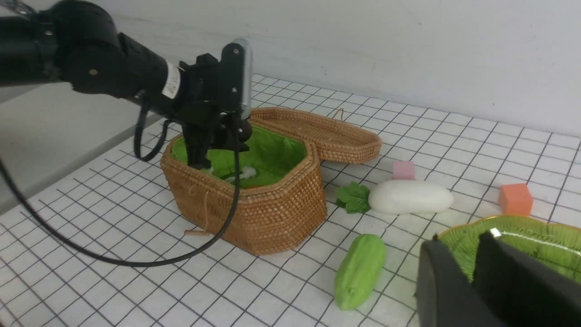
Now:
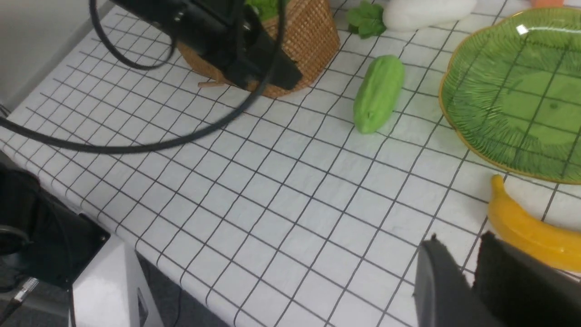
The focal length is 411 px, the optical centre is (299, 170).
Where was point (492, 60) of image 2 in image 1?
[468, 255]
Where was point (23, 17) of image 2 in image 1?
[29, 137]
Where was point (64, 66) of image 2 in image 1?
[54, 189]
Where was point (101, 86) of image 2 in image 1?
[86, 215]
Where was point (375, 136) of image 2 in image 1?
[353, 314]
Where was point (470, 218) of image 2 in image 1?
out of view
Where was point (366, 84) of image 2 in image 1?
[349, 258]
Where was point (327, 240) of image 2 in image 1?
out of view
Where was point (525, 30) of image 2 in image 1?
[498, 233]
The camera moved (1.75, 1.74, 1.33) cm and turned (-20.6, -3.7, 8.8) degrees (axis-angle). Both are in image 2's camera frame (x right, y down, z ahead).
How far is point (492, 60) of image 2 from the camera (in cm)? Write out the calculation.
Match in image 1: (468, 255)
Lens distortion: small
With the camera's turn undone = (468, 255) rotated by (20.6, 3.7, -8.8) degrees = (500, 76)
Shift in y = 76 - 60 = 16 px
Pixels from centre = 76 - 170 = -94 px
Depth = (focal length × move down - pixels from centre × move ahead) / shift = (411 × 1.74 - (-94) × 1.33) / 16 = (715.14 - (-125.02)) / 16 = 840.16 / 16 = 52.5 cm
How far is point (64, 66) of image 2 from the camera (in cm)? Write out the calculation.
Match in image 1: (54, 189)
Lens distortion: small
With the camera's turn undone = (54, 189) rotated by (20.6, 3.7, -8.8) degrees = (76, 76)
Shift in x = 76 - 64 = 12 px
Pixels from centre = 76 - 299 = -223 px
Depth = (focal length × move right - pixels from centre × move ahead) / shift = (411 × 1.75 - (-223) × 1.33) / 12 = (719.25 - (-296.59)) / 12 = 1015.84 / 12 = 84.7 cm
